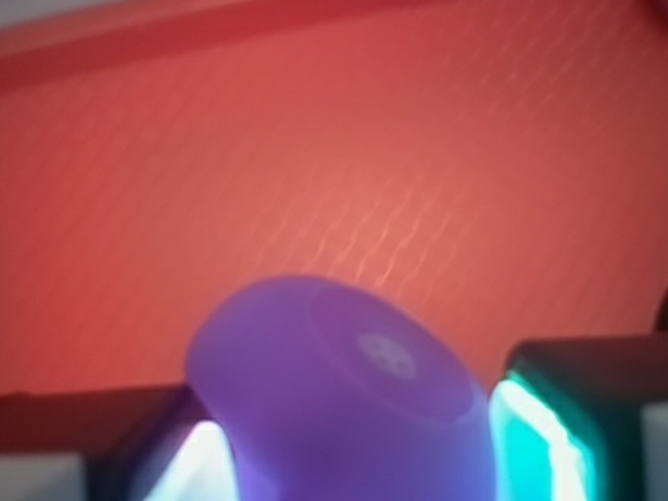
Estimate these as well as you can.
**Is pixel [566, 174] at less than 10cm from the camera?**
No

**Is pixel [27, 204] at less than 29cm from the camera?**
Yes

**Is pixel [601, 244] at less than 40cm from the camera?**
Yes

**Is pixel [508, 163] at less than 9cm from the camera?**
No

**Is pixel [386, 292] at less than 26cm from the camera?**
Yes

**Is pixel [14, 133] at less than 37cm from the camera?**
Yes

